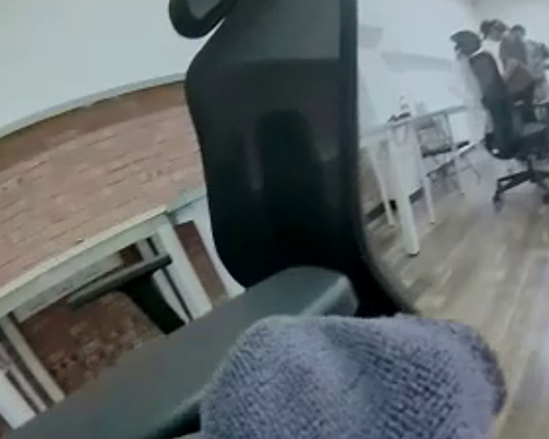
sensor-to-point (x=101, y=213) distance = 1.41 meters
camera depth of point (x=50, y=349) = 1.15 meters
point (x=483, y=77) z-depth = 1.62 meters
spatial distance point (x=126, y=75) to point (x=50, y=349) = 1.43 meters
